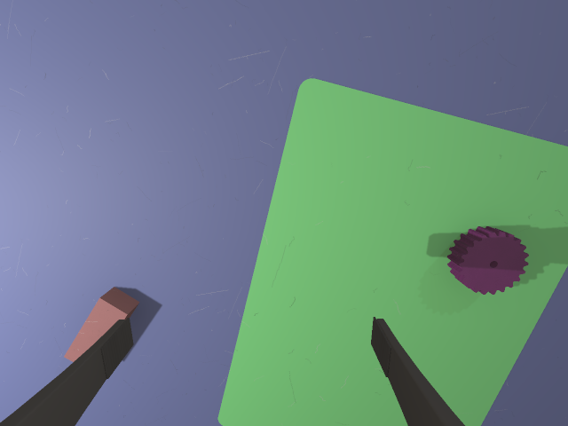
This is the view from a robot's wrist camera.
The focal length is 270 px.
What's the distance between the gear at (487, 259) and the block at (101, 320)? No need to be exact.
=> 311 mm
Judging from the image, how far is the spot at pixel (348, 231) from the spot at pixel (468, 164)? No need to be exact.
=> 102 mm
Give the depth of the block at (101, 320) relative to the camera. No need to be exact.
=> 224 mm
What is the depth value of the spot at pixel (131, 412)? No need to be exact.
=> 268 mm
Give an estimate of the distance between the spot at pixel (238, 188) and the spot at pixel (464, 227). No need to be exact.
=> 183 mm
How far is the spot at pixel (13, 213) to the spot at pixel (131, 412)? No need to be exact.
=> 216 mm
